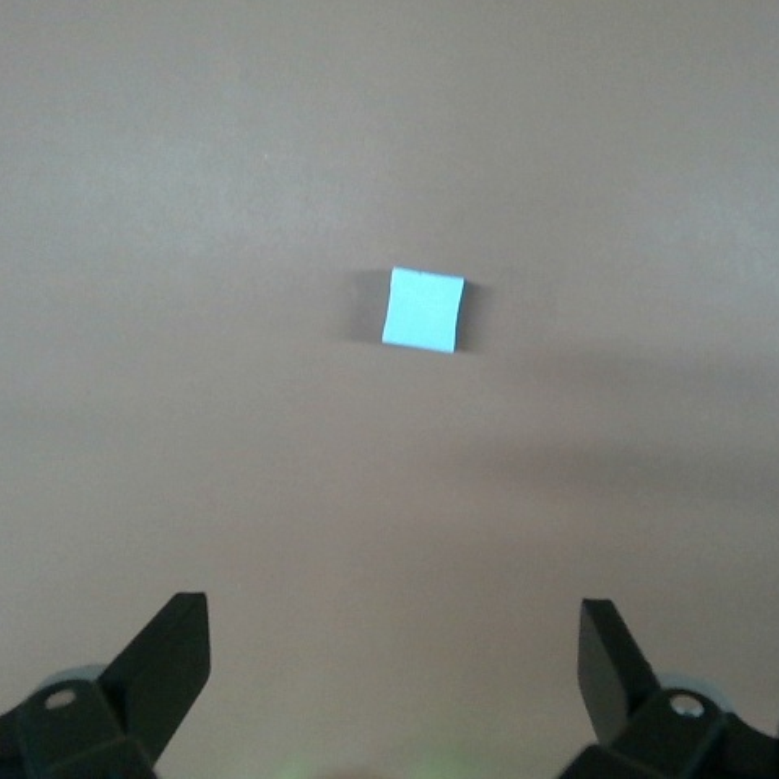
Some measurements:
Q: Relative to the gripper, how far over to the left or right is the blue block? Tell me briefly.
A: About 1 mm right.
Q: Tell me how much farther the gripper must advance to line up with the blue block. Tell me briefly.
A: 359 mm in the pointing direction.
Q: How far is the blue block from the tool's pointing line, up or down, in the wrist camera image? Answer in a sentence.
A: Go 110 mm up.
